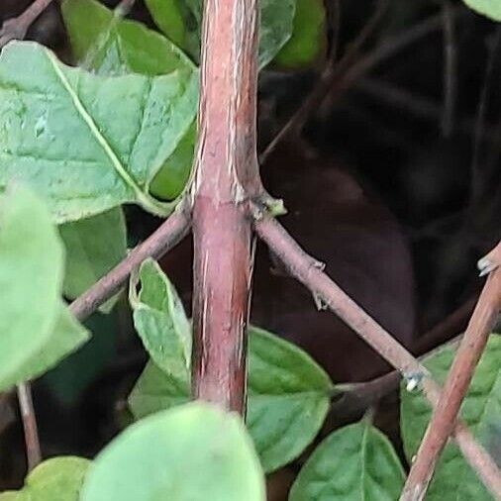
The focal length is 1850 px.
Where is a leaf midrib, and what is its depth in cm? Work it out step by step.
Location: (101, 138)
Edges: (46, 50), (152, 211)
Apparent size = sqrt((152 - 46)**2 + (211 - 50)**2) = 193 px
Actual size ~ 2.9 cm
Depth = focal length * actual size / apparent size = 1850 * 2.9 / 193 = 27.8 cm
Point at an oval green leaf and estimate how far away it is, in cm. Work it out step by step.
Location: (92, 250)
Edges: (72, 298), (111, 209)
Apparent size = sqrt((111 - 72)**2 + (298 - 209)**2) = 97 px
Actual size ~ 1.5 cm
Depth = focal length * actual size / apparent size = 1850 * 1.5 / 97 = 28.6 cm
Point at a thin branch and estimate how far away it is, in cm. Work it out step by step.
Location: (133, 262)
Edges: (74, 315), (188, 215)
Apparent size = sqrt((188 - 74)**2 + (315 - 215)**2) = 152 px
Actual size ~ 2.1 cm
Depth = focal length * actual size / apparent size = 1850 * 2.1 / 152 = 25.6 cm
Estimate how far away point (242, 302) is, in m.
0.250
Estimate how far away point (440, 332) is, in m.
0.357
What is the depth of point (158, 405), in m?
0.289
